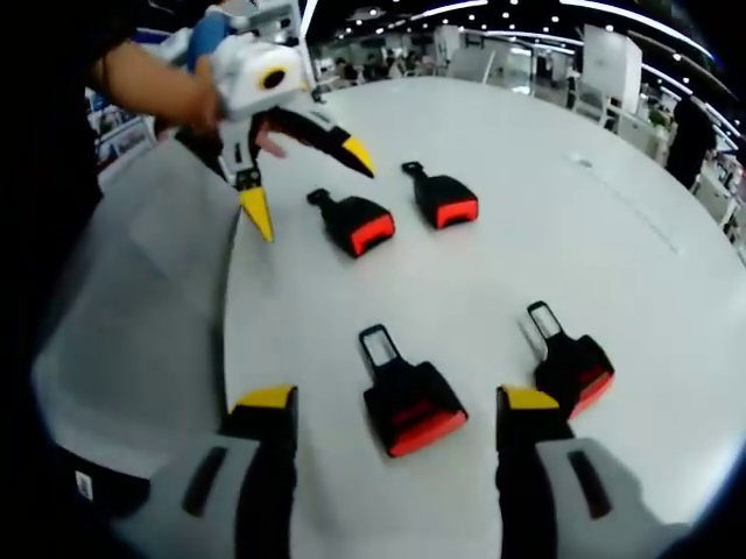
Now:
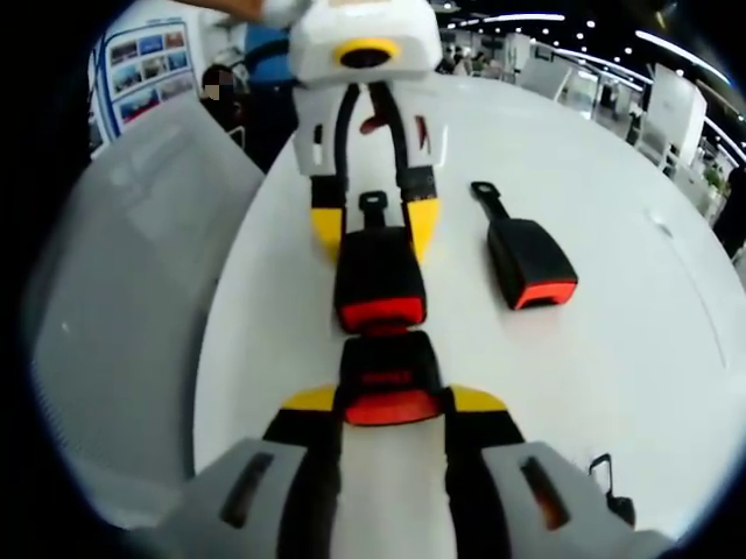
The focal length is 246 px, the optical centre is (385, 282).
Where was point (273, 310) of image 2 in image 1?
[276, 272]
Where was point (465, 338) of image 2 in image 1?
[408, 252]
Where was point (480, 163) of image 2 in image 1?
[408, 149]
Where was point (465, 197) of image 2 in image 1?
[398, 175]
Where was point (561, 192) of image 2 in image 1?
[476, 154]
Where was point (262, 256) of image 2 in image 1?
[259, 245]
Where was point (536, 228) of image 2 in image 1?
[447, 178]
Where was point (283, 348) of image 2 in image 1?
[289, 290]
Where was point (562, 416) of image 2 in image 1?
[495, 286]
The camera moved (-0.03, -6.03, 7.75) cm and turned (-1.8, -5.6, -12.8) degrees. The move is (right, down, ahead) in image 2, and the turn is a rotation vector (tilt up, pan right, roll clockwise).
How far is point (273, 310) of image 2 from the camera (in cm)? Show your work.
Match in image 1: (276, 272)
Lens distortion: too large to triangulate
Depth: about 16.7 cm
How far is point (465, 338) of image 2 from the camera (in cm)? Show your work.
Match in image 1: (408, 252)
Lens distortion: small
Corrected for the turn = (408, 252) rotated by (1.8, 5.6, 12.8) degrees = (440, 252)
Parallax in y = 252 - 338 = -86 px
Pixels from centre = 252 - 282 = -30 px
Depth = (focal length * move down - pixels from centre * move ahead) / parallax = (246 * (-6.03) - (-30) * 7.75) / (-86) = (-1483.38 - (-232.5)) / (-86) = -1250.88 / (-86) = 14.5 cm
